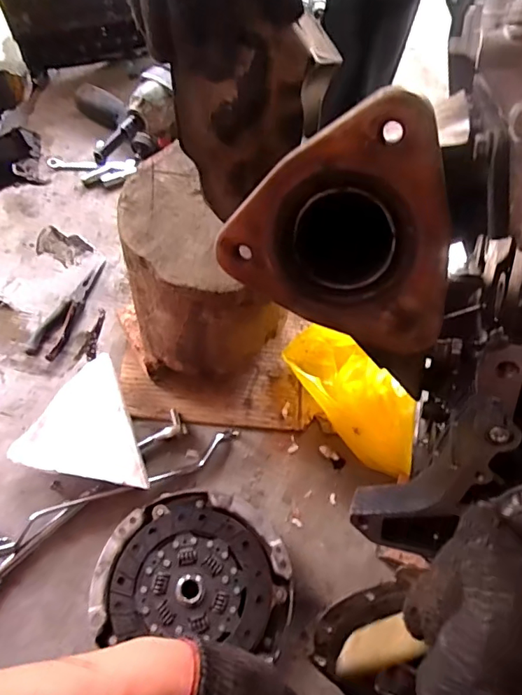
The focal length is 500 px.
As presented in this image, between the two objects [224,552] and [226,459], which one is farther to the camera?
[226,459]

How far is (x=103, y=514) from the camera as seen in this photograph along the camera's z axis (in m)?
0.65

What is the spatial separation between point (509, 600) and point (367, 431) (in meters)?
0.45

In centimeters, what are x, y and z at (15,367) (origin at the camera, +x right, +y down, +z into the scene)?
(-37.0, 3.0, 74.6)

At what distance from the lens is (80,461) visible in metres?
0.63

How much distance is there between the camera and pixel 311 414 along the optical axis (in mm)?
738

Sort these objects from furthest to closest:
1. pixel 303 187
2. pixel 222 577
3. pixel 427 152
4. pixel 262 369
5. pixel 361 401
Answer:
pixel 262 369
pixel 361 401
pixel 222 577
pixel 303 187
pixel 427 152

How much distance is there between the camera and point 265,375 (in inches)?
29.95

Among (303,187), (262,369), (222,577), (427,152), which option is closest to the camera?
(427,152)

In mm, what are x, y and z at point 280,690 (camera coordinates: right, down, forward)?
(15, 259, 375)

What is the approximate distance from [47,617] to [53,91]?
971mm

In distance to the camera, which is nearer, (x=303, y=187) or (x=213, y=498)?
(x=303, y=187)

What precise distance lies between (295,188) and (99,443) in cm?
49.1

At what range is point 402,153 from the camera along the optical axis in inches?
9.15

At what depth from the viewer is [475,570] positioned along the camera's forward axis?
9.28 inches

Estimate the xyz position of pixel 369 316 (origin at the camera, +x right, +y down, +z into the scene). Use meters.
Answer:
(0.062, -0.018, 0.281)

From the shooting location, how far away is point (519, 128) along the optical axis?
0.25 meters

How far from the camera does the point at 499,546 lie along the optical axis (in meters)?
0.23

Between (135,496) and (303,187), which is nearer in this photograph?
(303,187)

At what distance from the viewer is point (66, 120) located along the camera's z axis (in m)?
1.06

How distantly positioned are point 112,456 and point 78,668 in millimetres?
315

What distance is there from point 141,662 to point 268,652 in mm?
289

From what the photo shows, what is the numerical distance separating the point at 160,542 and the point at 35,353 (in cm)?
34.7
